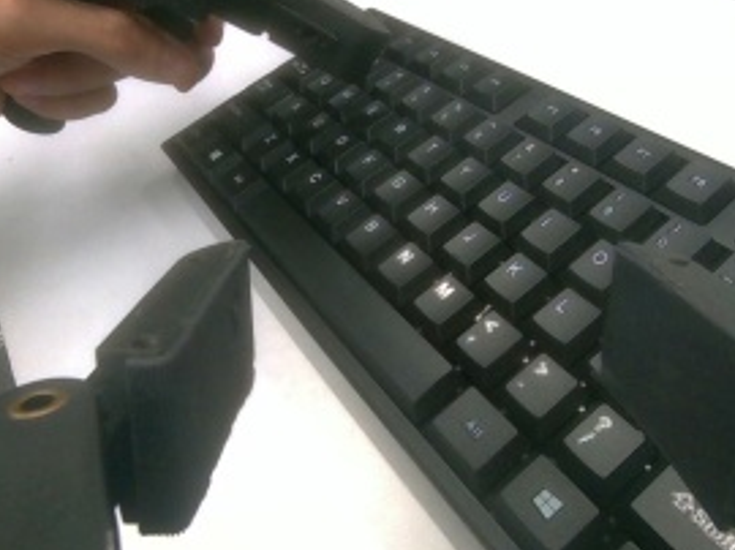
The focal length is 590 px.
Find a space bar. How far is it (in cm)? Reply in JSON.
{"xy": [412, 374], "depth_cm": 16.0}
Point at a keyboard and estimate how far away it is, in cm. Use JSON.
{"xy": [434, 191], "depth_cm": 20.9}
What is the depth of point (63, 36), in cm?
19.3
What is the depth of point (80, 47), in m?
0.20
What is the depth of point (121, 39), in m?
0.20
